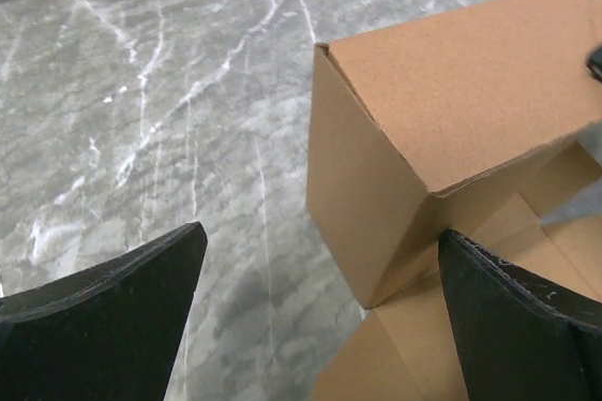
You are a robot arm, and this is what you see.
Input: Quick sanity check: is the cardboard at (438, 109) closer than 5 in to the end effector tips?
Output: Yes
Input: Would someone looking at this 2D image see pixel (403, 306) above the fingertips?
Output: No
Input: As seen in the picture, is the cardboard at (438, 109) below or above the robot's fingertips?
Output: Above
